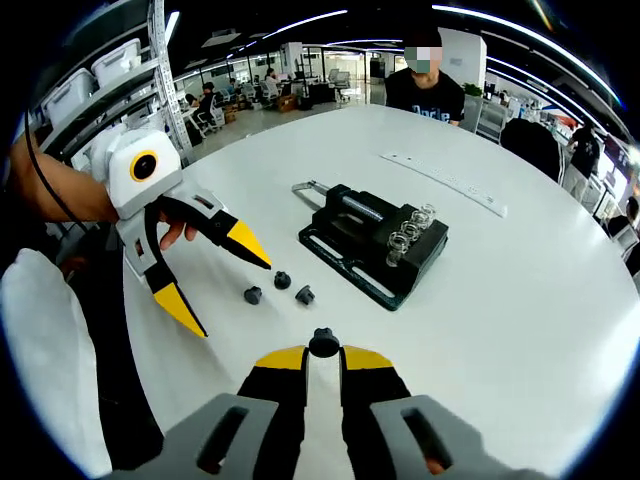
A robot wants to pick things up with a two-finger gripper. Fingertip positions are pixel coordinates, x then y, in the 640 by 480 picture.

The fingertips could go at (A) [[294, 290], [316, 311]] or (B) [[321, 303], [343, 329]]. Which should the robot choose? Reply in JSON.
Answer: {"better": "A", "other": "misses"}

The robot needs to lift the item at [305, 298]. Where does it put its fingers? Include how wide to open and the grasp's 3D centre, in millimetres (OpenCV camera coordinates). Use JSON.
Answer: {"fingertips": [[296, 288], [319, 309]], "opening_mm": 35, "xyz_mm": [-16, 52, 212]}

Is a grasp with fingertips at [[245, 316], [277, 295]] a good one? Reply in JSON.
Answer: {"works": false, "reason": "slips"}

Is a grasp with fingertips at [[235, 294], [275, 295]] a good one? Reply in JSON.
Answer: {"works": true}

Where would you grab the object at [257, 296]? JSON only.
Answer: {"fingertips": [[239, 306], [269, 285]]}

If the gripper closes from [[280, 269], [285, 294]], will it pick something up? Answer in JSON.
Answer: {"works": true}

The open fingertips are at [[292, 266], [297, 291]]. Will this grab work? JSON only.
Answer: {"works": false, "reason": "slips"}

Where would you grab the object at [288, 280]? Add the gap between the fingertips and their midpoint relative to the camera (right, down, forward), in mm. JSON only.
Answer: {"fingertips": [[280, 269], [284, 294]], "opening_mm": 34, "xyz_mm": [-44, 37, 229]}

